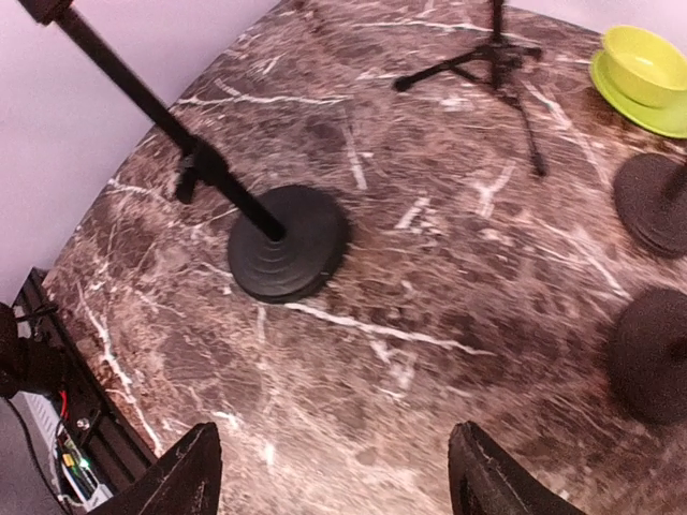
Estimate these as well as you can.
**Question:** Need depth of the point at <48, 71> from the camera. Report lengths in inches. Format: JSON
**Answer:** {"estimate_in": 13.9}

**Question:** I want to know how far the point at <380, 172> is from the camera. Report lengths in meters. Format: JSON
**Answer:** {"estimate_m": 0.340}

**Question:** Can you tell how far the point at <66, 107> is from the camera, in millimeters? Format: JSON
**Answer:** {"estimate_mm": 400}

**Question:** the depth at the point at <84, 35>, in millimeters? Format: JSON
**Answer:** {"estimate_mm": 130}

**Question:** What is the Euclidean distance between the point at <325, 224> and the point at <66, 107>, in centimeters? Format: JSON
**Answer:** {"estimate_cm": 43.0}

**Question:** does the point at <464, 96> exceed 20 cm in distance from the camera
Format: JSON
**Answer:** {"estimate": true}

